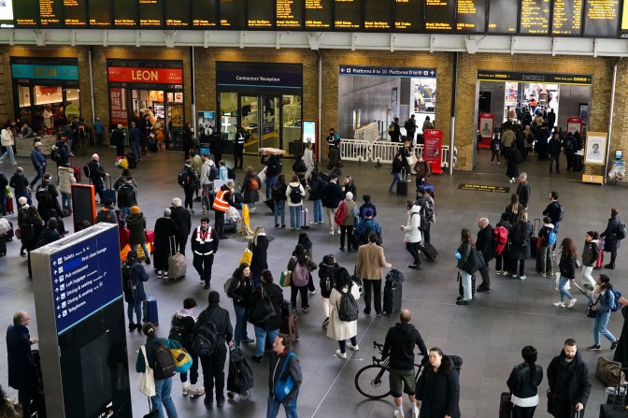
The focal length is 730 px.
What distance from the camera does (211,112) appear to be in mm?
26694

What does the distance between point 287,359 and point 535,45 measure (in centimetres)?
1618

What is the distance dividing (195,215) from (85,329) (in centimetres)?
1075

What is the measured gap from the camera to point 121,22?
23615 mm

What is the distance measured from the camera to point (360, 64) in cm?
2442

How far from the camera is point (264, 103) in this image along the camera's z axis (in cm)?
2622

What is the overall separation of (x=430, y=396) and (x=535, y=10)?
14.9 metres

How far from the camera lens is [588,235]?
12.8m

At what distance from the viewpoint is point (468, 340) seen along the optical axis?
11.3m

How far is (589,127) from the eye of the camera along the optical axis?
22.7 metres

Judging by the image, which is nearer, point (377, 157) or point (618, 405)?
point (618, 405)

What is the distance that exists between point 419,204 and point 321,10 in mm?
9030

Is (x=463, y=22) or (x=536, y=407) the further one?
(x=463, y=22)

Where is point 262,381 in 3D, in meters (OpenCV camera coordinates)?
(-0.70, 2.34, 10.06)

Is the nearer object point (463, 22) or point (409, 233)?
point (409, 233)

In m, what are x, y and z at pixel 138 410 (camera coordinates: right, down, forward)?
(-2.22, 2.54, 9.46)

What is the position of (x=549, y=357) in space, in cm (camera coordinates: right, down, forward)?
(348, 220, 1075)

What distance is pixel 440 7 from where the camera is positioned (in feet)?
67.4

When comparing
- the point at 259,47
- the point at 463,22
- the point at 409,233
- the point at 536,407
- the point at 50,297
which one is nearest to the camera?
the point at 50,297

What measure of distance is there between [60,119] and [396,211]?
1706 cm

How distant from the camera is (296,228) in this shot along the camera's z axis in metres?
17.2

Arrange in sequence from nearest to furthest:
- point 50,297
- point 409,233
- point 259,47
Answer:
point 50,297 → point 409,233 → point 259,47

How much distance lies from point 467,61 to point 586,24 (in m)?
4.41
